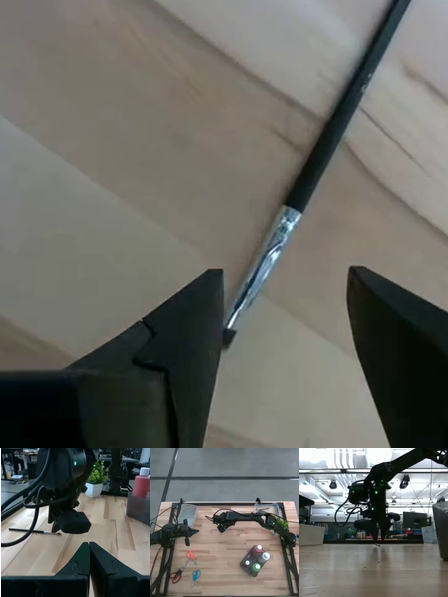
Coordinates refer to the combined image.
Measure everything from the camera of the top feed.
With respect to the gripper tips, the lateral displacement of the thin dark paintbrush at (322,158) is 1 centimeter to the right.
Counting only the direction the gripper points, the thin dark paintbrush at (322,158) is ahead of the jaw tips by 4 centimeters.
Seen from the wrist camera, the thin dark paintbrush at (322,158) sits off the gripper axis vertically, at 3 centimeters up.
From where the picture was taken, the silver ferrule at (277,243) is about 13 centimeters away.
